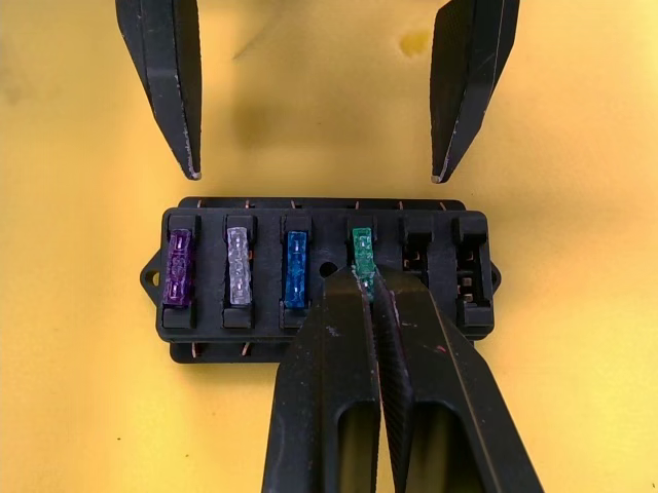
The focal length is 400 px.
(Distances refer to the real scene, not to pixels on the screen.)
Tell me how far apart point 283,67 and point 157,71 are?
0.197 feet

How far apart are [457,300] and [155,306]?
0.087 metres

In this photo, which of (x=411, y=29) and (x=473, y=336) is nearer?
(x=473, y=336)

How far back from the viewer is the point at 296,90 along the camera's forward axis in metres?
0.146

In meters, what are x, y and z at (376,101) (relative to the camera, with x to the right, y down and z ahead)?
(0.018, -0.052, 0.145)

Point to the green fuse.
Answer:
(361, 249)

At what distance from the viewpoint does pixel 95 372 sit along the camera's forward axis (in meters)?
0.121

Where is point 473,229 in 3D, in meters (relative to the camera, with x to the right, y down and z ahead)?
(0.041, -0.004, 0.112)

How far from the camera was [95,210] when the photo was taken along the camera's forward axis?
0.130 metres

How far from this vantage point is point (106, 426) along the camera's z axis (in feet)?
0.386

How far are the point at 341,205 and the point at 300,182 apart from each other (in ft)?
0.059

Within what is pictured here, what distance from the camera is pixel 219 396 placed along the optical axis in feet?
0.396

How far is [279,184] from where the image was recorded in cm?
13.7

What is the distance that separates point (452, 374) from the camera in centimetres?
6.1

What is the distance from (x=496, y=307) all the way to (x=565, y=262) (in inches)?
1.16

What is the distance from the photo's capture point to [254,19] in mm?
152

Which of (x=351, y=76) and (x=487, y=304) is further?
(x=351, y=76)
